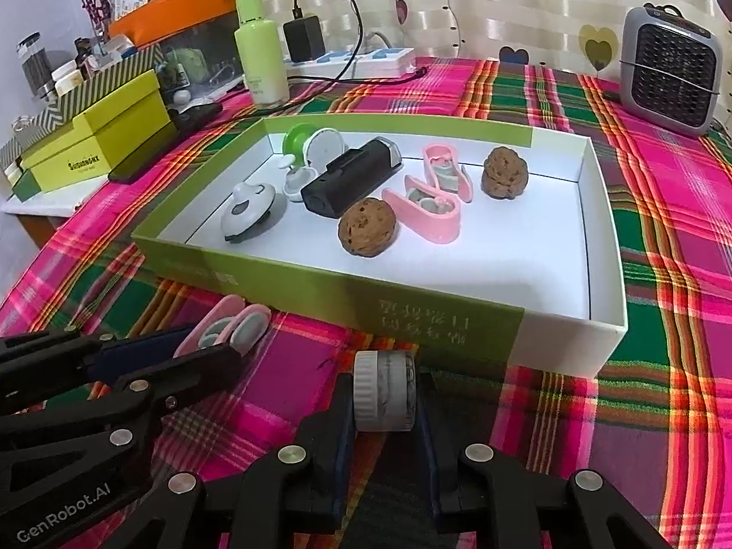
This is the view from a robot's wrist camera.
How wide is the small white jar from the gripper's point of view?
=> 0.7 inches
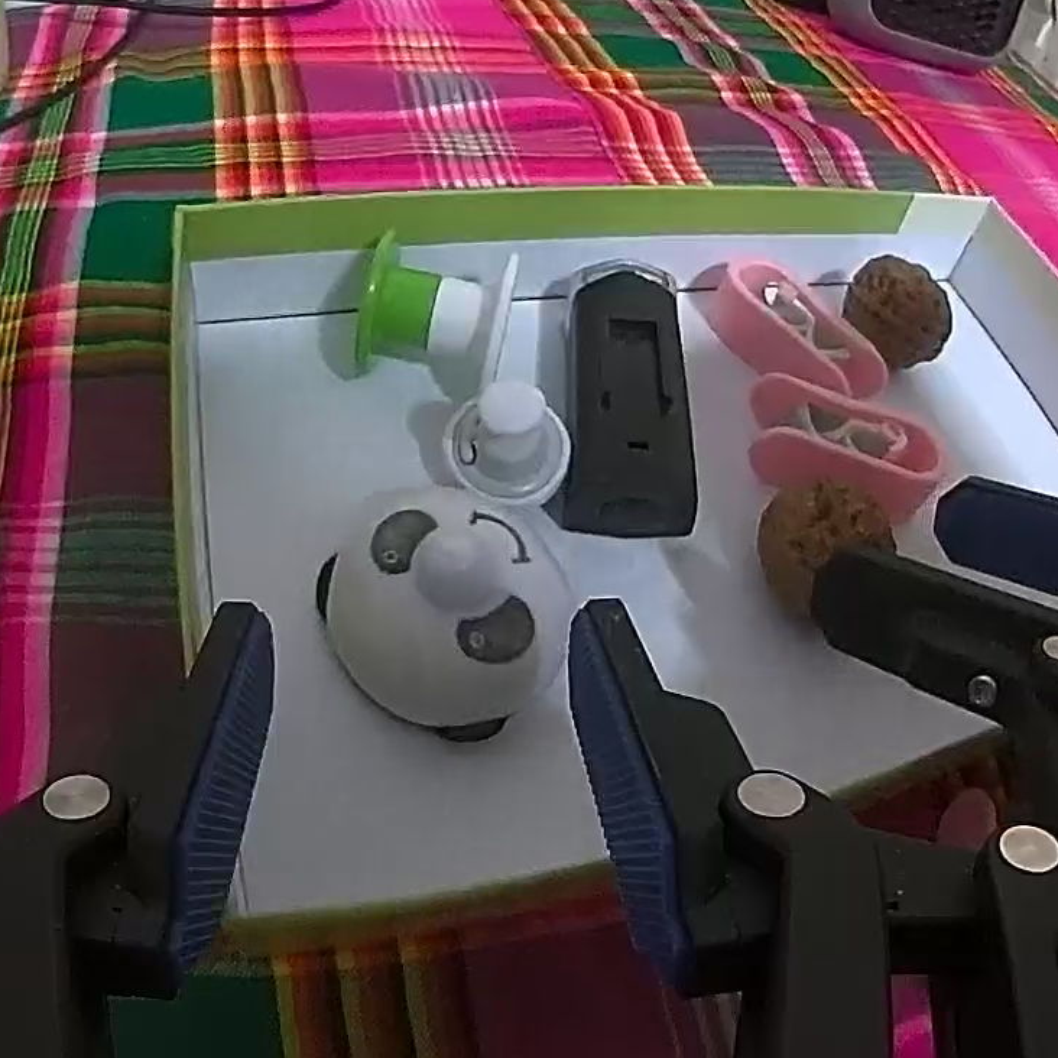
How wide is the white panda-faced gadget from the gripper's point of view?
=> 1.6 inches
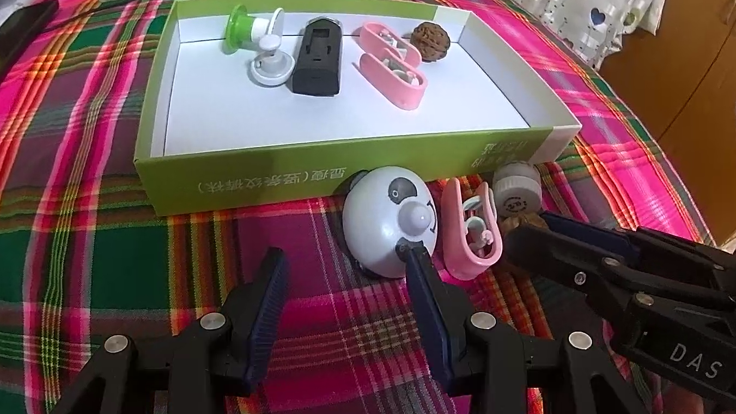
How wide is the panda toy from the gripper's point of view?
=> 1.4 inches
